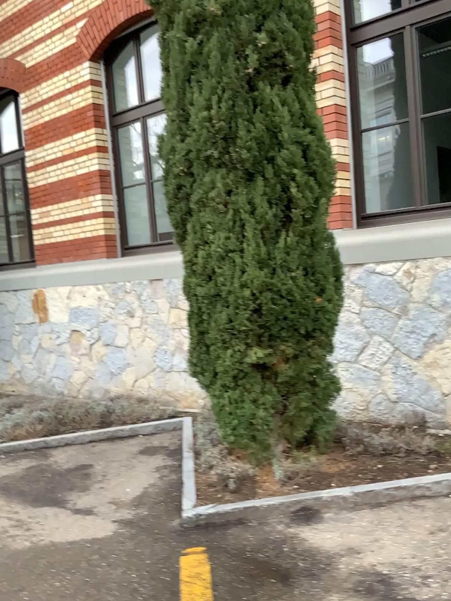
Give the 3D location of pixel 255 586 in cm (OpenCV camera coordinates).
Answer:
(14, 131, 284)

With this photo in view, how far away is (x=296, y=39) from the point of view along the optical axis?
3.74 meters

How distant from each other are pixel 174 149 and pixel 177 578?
2.46m

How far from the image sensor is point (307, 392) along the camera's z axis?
159 inches

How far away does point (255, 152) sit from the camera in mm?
3668

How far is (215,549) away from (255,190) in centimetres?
203

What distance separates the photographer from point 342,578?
2832 millimetres

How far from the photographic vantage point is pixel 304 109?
12.5 ft

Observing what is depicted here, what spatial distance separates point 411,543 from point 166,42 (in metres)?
3.12

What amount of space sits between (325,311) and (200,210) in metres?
1.03

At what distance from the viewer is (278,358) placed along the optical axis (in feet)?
12.8

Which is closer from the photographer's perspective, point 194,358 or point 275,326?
point 275,326

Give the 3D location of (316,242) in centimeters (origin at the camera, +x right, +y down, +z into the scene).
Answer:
(57, -37, 389)

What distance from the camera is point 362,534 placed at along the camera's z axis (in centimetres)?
324

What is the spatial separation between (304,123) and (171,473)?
8.60 ft

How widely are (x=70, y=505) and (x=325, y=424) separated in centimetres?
178

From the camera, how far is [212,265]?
382cm

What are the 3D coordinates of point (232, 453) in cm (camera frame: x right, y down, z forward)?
(5, 102, 411)

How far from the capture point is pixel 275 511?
364 centimetres
